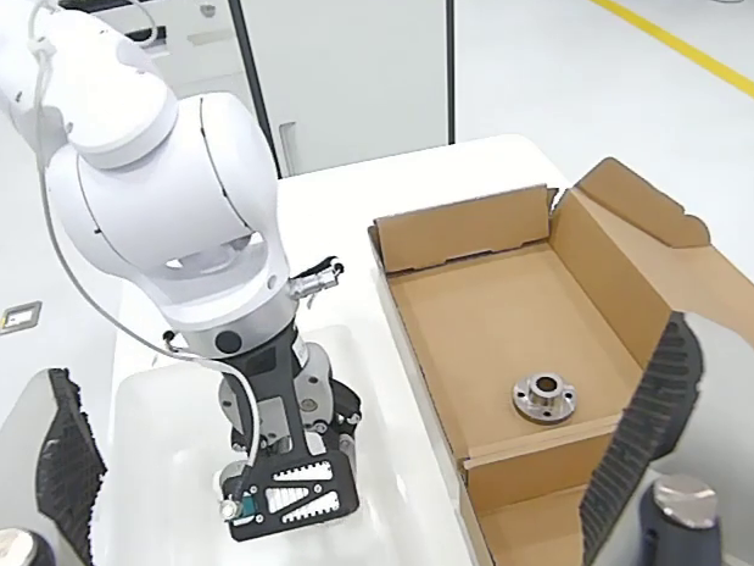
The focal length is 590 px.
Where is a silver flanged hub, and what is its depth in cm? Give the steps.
Position in the image: (545, 399)
Edges: (513, 397), (575, 397)
Span in the image = 575 - 513 = 62 px
True span ≈ 5.7 cm
Depth = focal length × true span / span in the image = 590 × 5.7 / 62 = 54.2 cm
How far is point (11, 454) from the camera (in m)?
0.091
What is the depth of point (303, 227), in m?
0.765
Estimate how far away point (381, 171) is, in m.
0.841
